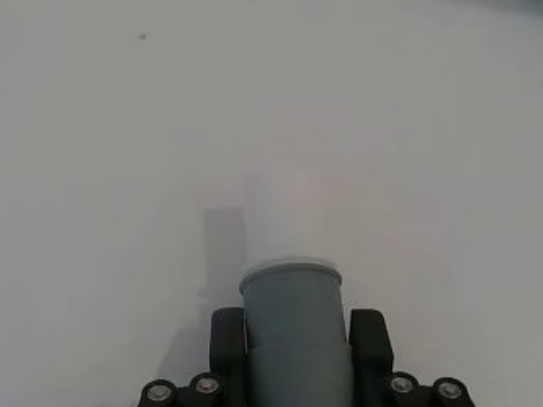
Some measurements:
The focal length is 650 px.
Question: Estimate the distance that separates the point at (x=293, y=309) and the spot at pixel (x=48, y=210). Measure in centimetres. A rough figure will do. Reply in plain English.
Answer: They're about 8 centimeters apart.

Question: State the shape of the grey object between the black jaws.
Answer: Roughly cylindrical.

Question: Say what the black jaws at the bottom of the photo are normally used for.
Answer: Gripping and holding objects.

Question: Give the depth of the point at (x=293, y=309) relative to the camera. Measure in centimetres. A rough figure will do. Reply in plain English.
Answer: About 16 centimeters.

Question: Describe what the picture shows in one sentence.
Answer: A black gripper with metal screws holds a grey cylindrical object with a rim at its end, against a plain, pale surface.

